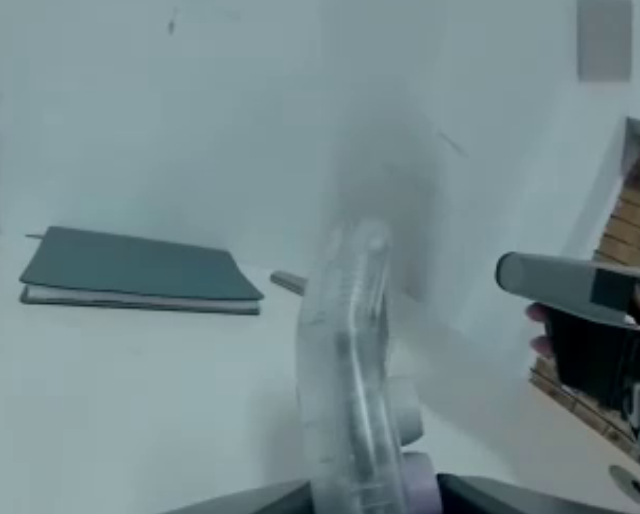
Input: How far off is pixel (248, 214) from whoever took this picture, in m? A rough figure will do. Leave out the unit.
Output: 0.47
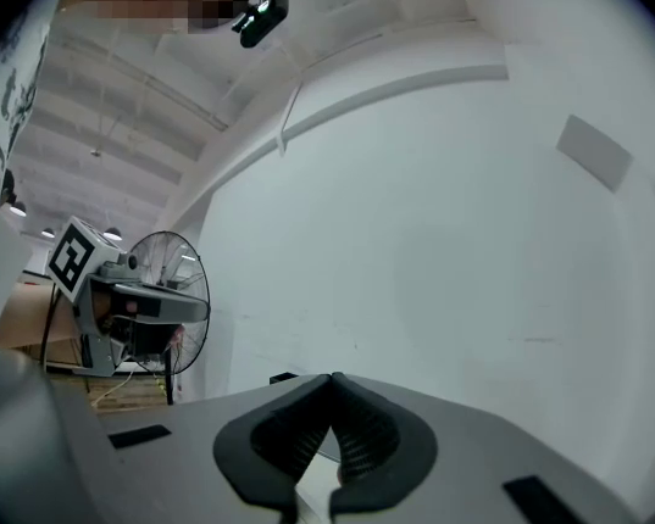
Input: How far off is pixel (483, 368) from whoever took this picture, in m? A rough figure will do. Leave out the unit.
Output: 0.33
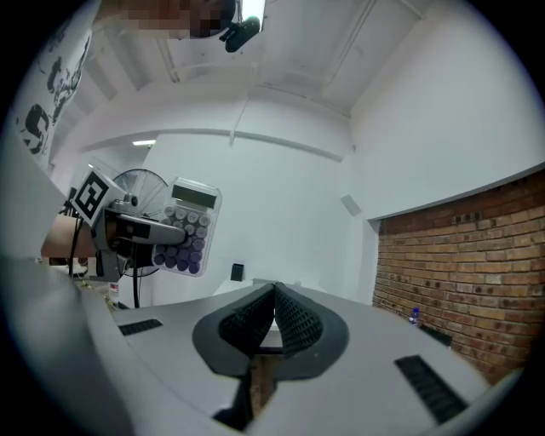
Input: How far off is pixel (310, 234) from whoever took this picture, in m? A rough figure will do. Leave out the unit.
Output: 1.27
